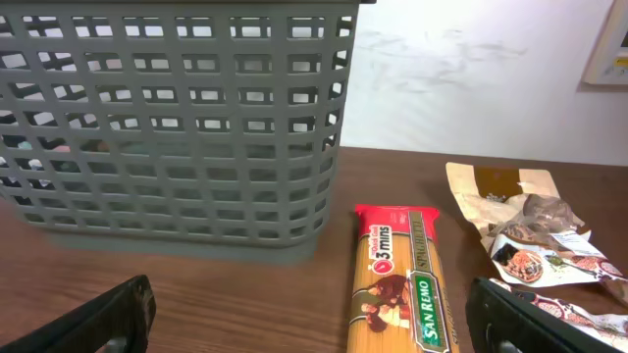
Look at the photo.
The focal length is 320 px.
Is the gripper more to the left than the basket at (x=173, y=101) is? No.
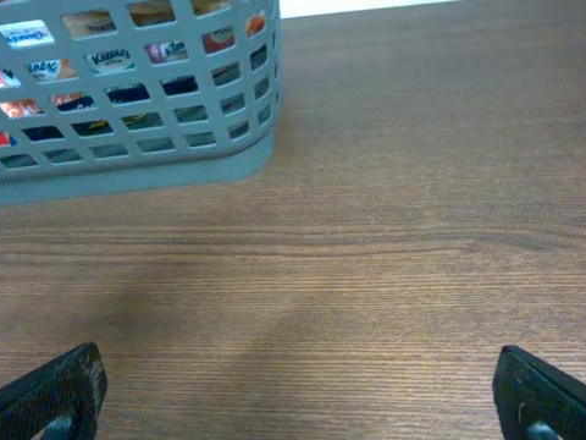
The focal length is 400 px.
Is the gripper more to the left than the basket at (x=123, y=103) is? No.
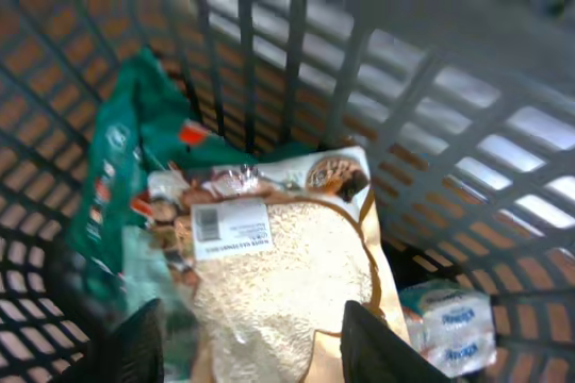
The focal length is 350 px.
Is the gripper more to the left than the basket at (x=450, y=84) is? Yes.
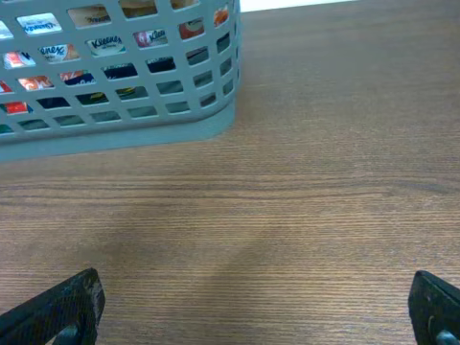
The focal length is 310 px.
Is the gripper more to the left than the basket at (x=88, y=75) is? No.
